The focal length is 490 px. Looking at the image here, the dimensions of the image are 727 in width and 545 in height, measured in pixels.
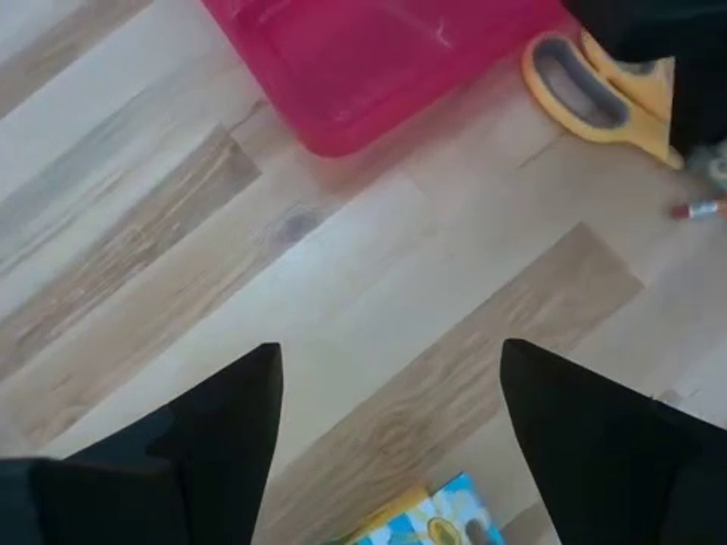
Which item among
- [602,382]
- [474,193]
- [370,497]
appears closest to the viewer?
[602,382]

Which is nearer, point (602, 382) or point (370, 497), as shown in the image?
point (602, 382)

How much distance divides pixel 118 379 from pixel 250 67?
0.616 feet

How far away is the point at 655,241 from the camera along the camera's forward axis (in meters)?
0.260

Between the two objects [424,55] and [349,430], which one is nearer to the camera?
[349,430]

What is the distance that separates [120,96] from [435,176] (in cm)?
18.9

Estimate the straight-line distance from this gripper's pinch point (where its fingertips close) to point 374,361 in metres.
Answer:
0.147

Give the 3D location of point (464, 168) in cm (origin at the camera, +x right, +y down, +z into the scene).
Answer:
(5.4, -5.6, 26.9)

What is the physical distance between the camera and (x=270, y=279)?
0.262 meters

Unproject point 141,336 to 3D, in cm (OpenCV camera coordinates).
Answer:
(-12.0, 3.5, 26.0)

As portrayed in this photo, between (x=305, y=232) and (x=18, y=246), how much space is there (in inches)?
6.50

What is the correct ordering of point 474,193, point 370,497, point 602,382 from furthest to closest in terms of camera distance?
1. point 474,193
2. point 370,497
3. point 602,382

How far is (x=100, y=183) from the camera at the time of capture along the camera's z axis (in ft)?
0.899

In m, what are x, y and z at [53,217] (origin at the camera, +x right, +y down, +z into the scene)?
(-0.177, -0.032, 0.272)

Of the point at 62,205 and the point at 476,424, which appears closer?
the point at 476,424

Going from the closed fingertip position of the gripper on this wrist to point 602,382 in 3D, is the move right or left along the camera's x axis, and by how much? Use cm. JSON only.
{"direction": "right", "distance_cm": 3.4}

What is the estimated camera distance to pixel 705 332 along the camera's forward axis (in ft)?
0.826

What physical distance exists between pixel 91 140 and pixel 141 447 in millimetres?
274

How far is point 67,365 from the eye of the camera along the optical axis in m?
0.259

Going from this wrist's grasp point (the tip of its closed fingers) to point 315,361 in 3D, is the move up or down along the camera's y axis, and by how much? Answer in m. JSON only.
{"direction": "down", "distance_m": 0.026}

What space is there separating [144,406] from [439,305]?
16.5cm

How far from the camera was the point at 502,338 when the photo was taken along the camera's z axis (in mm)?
254

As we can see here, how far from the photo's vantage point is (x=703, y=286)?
10.05 inches

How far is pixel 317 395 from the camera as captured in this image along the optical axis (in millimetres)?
252

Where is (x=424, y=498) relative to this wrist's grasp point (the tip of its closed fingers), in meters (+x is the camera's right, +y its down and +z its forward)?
(0.021, 0.080, 0.107)

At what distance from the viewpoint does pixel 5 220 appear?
10.73 inches

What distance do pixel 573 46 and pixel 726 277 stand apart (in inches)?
5.81
